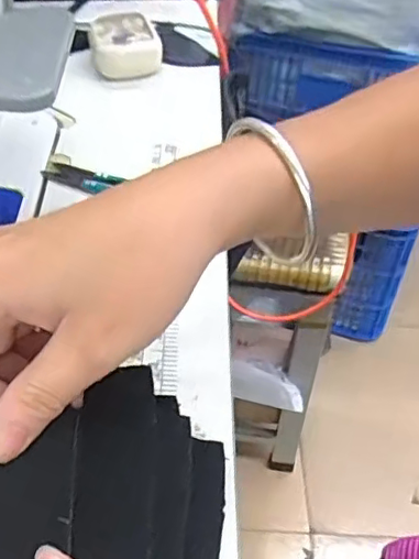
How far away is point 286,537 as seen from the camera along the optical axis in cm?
103.9

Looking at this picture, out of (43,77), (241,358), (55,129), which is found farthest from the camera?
(241,358)

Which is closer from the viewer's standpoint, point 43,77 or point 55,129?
point 43,77

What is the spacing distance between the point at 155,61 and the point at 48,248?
36.5cm

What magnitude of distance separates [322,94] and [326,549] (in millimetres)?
754

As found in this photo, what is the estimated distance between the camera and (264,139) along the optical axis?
0.231 meters

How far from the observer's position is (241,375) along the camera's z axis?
0.958 metres

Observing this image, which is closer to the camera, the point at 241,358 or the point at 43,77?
the point at 43,77

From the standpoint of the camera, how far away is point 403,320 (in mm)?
1423

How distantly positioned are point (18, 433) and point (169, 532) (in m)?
0.065

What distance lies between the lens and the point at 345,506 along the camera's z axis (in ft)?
3.667

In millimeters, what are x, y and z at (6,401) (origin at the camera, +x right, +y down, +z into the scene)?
(-70, 42, 207)

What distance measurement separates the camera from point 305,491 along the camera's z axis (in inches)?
43.81

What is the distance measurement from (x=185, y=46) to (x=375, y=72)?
56.4 centimetres

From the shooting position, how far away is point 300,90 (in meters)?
1.113

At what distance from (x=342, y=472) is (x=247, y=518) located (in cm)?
22.0

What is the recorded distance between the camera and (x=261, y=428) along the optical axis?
1.082 meters

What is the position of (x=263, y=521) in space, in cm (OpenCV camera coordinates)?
(9.2, 41.5, 105.6)

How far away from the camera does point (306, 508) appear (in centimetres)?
108.7

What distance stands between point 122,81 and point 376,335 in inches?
40.16

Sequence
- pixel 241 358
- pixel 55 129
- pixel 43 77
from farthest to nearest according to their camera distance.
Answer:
pixel 241 358, pixel 55 129, pixel 43 77

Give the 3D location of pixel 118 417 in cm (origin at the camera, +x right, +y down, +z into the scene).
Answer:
(-3.6, 5.5, 24.1)

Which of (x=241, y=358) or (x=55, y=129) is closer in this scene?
(x=55, y=129)
